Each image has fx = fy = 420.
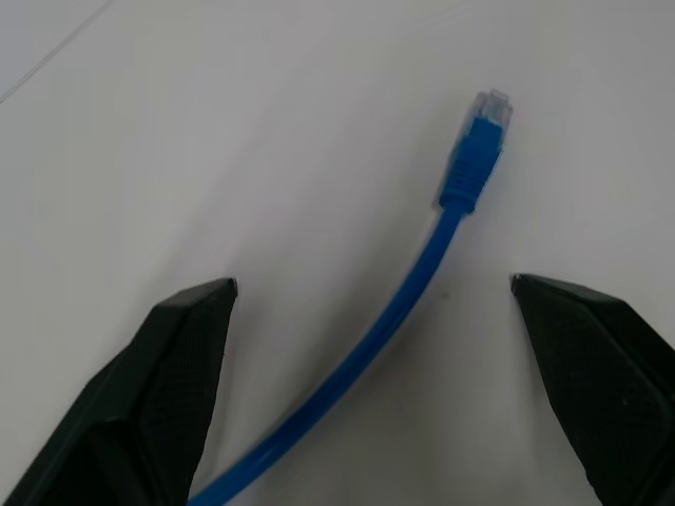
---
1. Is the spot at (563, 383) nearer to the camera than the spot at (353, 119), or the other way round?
It looks like the spot at (563, 383) is nearer.
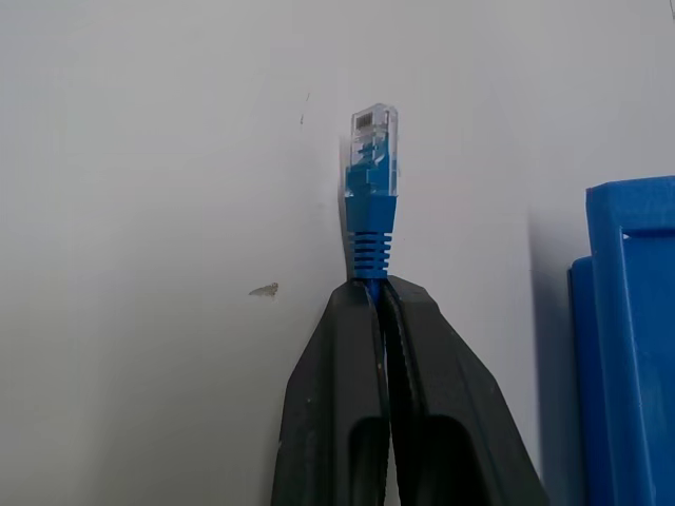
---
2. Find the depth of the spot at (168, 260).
It's about 0.089 m away.
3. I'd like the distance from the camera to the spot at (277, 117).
The depth is 0.109 m.
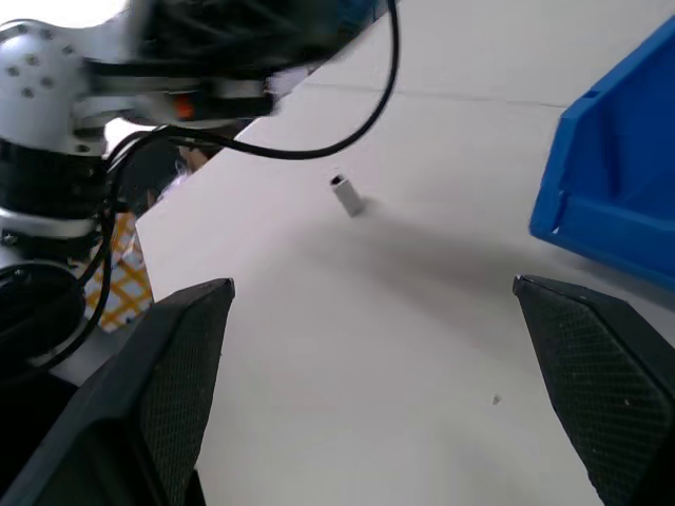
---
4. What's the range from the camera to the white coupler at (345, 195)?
0.361 m, roughly.
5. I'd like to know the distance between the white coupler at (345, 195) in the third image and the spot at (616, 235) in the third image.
About 0.216 m, straight-line.
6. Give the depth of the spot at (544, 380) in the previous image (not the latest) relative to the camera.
That's 0.120 m.
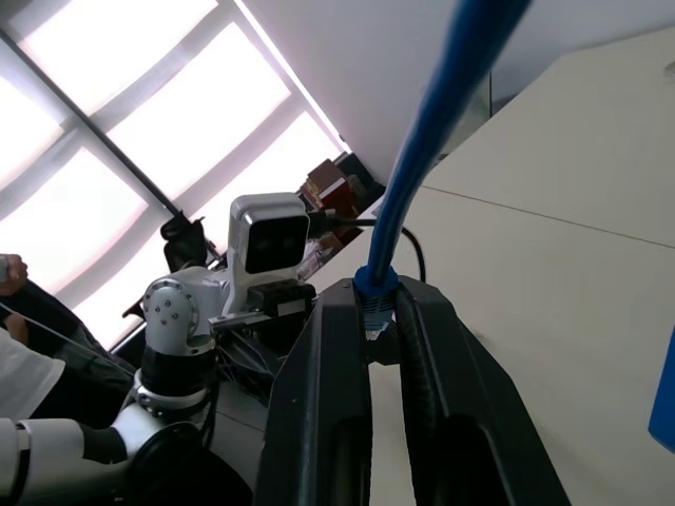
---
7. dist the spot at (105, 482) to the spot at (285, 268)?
0.239 m or so.
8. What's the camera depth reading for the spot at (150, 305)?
0.332 m or so.
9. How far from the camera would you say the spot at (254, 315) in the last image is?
Its depth is about 0.254 m.
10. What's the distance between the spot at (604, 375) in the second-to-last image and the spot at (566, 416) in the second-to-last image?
0.015 m
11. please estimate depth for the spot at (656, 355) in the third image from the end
Roughly 0.094 m from the viewpoint.
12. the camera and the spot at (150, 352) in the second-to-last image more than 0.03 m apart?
yes
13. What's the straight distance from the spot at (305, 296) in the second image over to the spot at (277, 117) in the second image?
My estimate is 0.047 m.
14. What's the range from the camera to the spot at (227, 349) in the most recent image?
0.311 m from the camera.
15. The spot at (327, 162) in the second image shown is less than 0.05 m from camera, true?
no
